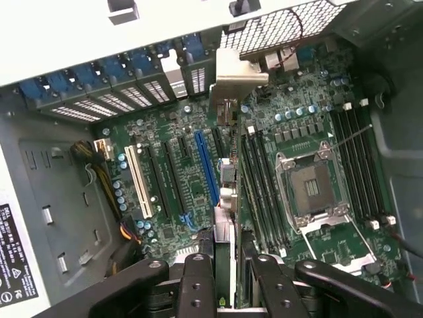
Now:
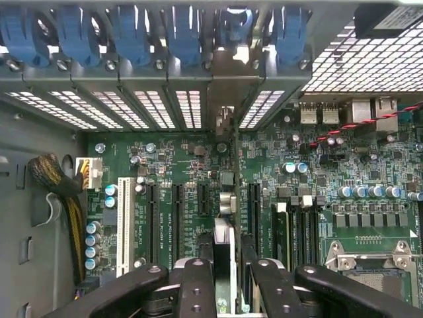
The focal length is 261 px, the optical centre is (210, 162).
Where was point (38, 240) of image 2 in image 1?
[88, 194]
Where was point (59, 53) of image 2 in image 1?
[76, 81]
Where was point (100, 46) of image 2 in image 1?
[96, 71]
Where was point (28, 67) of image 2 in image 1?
[63, 93]
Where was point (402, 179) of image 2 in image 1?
[316, 99]
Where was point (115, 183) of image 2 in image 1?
[124, 152]
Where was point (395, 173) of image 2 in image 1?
[311, 96]
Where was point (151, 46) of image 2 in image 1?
[123, 64]
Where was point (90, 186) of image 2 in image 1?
[108, 157]
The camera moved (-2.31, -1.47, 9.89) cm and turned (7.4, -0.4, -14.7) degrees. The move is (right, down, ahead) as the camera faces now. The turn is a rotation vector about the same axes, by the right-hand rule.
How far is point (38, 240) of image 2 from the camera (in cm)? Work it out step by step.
In image 1: (88, 194)
Lens distortion: small
Corrected for the turn = (88, 194) rotated by (-7.4, 0.4, 14.7) degrees = (80, 196)
Disparity in y = 196 - 240 = -44 px
Pixels from centre = 196 - 162 = 34 px
Depth = (focal length * move down - pixels from centre * move ahead) / disparity = (261 * (-1.47) - 34 * 9.89) / (-44) = (-383.67 - 336.26) / (-44) = -719.93 / (-44) = 16.4 cm
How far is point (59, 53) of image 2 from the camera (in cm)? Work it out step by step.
In image 1: (76, 81)
Lens distortion: small
Corrected for the turn = (76, 81) rotated by (-7.4, 0.4, 14.7) degrees = (103, 87)
Disparity in x = 103 - 59 = 44 px
Pixels from centre = 103 - 210 = -107 px
Depth = (focal length * move right - pixels from centre * move ahead) / disparity = (261 * (-2.31) - (-107) * 9.89) / 44 = (-602.91 - (-1058.23)) / 44 = 455.32 / 44 = 10.3 cm
